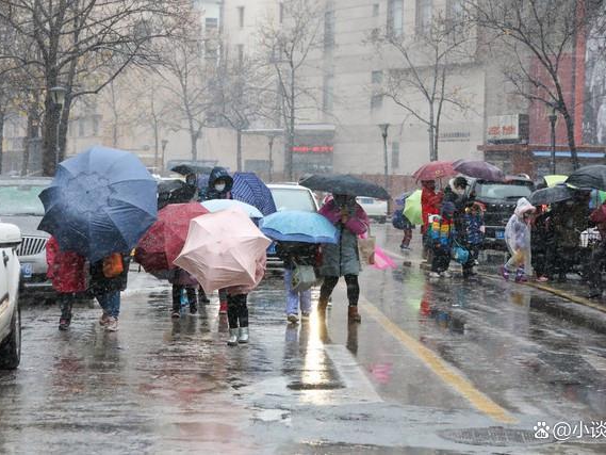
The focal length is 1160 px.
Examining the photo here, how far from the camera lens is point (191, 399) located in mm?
8948

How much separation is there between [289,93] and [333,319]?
198 feet

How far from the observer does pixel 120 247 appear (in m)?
12.6

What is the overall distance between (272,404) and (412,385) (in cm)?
151

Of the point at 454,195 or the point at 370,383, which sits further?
the point at 454,195

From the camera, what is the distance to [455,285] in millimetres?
20252

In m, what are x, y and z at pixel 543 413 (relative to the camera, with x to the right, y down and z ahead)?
(1.77, 1.37, 8.57)

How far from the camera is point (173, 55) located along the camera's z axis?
227ft

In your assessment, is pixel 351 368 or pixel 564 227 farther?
pixel 564 227

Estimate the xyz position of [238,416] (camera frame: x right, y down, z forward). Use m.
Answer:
(-0.46, 1.34, 8.27)

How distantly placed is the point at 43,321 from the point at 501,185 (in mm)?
16038

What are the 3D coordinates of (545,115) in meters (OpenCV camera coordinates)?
(11.93, -5.50, 57.12)

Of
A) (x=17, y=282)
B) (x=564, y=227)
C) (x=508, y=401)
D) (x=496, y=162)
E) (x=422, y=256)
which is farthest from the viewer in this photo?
(x=496, y=162)

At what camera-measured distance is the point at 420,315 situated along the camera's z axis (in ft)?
50.2

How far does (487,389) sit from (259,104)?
62321 millimetres

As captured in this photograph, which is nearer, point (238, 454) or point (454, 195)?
point (238, 454)

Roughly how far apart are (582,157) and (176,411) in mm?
46296

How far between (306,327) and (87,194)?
3.01m

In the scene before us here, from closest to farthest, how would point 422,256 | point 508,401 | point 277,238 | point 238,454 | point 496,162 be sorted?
point 238,454, point 508,401, point 277,238, point 422,256, point 496,162

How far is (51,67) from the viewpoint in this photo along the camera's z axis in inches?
1205

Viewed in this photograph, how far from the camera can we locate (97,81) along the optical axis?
4321 centimetres

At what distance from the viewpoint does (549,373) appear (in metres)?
10.5

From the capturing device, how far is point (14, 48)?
3971 cm
